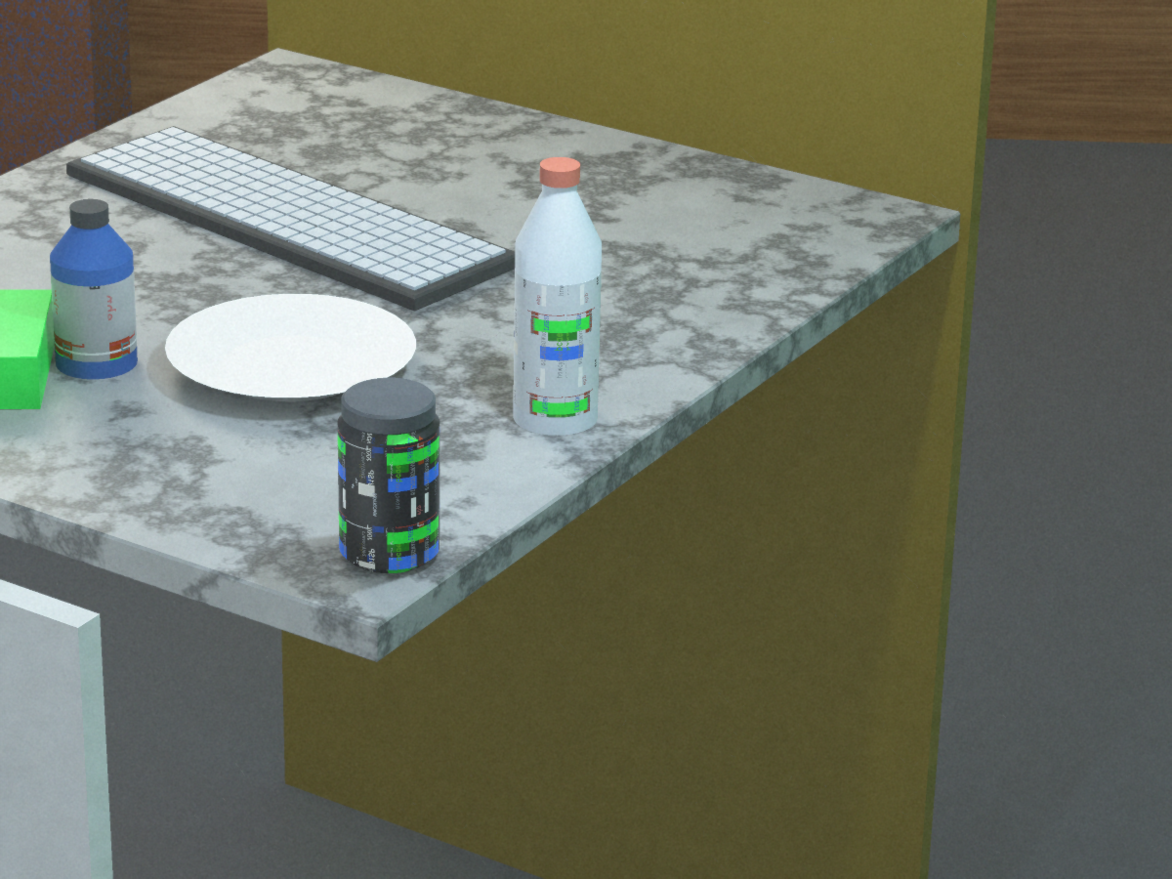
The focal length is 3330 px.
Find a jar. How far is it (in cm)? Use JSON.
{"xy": [389, 475], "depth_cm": 229.7}
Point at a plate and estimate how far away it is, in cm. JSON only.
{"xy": [290, 346], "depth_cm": 266.8}
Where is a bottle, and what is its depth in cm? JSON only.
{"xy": [93, 296], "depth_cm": 258.2}
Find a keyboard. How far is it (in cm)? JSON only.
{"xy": [295, 217], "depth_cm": 287.7}
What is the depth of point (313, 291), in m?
2.78
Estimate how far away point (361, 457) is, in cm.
229.6
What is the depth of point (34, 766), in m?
2.02
